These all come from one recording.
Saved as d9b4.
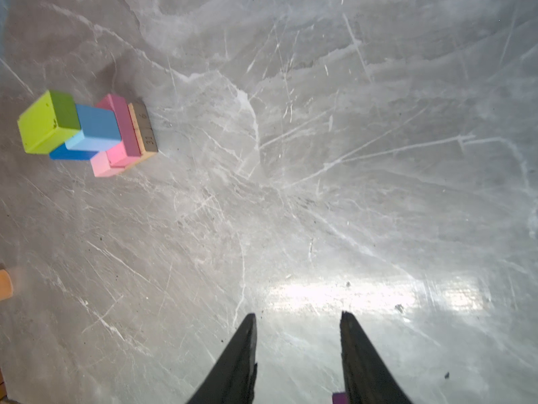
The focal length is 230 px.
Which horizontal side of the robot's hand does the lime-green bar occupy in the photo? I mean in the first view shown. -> Left.
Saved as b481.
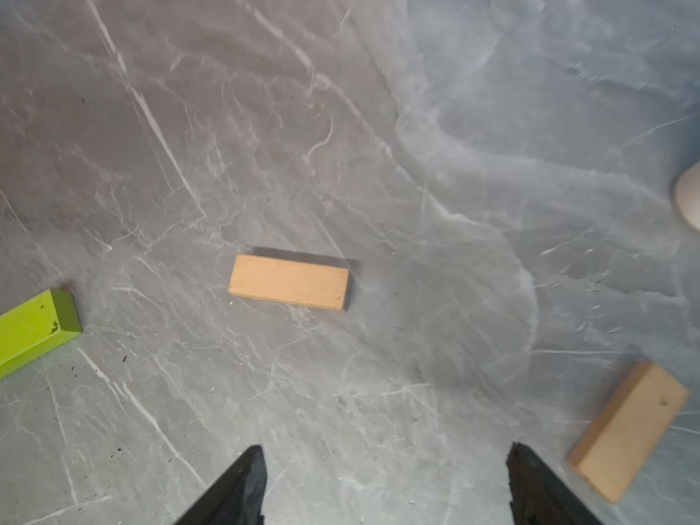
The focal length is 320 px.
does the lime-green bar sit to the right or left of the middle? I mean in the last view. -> Left.
